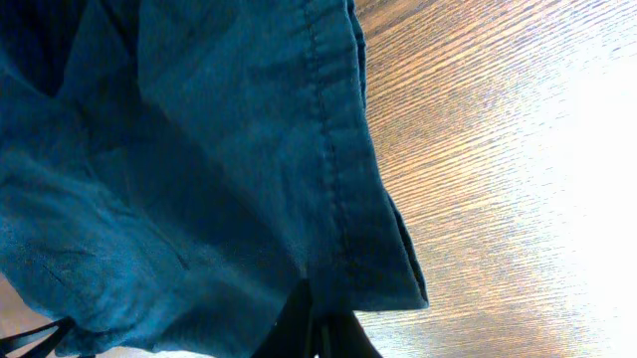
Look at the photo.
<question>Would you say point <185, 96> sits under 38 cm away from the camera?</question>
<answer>yes</answer>
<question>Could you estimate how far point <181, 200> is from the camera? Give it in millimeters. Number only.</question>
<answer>223</answer>
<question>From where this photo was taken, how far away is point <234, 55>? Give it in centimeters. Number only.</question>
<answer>17.3</answer>
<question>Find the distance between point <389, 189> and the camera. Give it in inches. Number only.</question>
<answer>7.4</answer>
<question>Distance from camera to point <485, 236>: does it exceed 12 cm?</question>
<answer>yes</answer>
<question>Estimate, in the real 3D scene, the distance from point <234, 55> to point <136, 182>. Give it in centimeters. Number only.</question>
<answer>12.2</answer>
